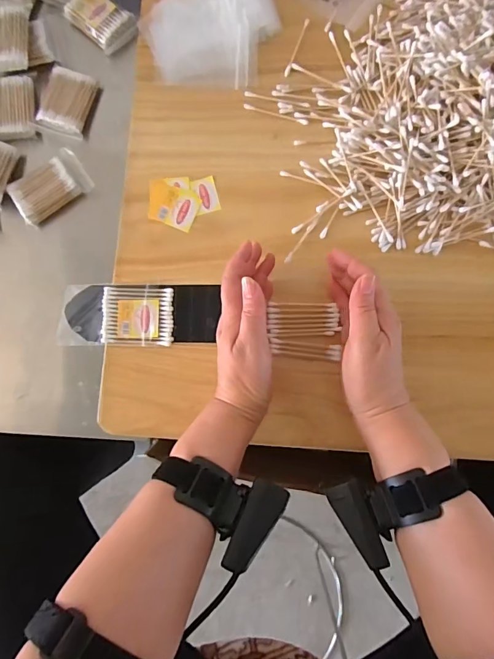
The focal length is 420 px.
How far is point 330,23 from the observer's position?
0.465m

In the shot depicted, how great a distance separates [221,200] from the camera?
453 mm

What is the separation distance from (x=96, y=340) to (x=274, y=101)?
1.054 ft

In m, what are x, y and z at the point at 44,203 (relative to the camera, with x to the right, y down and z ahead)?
(-0.241, -0.150, 0.501)

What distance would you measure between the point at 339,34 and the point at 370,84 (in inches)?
2.71

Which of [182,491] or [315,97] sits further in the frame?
[315,97]

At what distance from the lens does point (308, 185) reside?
44.5 centimetres

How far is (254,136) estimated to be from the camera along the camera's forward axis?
0.459 meters

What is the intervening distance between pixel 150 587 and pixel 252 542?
0.276ft

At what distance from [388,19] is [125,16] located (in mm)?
317

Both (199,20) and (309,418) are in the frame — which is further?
(199,20)

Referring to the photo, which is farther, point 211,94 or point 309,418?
point 211,94

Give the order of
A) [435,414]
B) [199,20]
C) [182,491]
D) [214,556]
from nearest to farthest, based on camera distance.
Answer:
[182,491]
[435,414]
[199,20]
[214,556]

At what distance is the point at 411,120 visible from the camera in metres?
0.422

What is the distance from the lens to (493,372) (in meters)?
0.427

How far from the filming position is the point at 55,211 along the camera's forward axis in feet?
1.668

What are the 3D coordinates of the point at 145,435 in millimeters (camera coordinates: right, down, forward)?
(-107, 112, 446)

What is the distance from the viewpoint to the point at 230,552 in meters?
0.319

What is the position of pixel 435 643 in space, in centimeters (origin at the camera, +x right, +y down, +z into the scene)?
(13.7, 22.8, 30.5)

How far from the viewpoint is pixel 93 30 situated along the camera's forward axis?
0.521 meters

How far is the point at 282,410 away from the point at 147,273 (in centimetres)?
19.9

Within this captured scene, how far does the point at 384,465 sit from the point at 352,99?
376mm

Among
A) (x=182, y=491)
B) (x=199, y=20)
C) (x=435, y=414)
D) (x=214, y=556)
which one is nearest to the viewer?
(x=182, y=491)
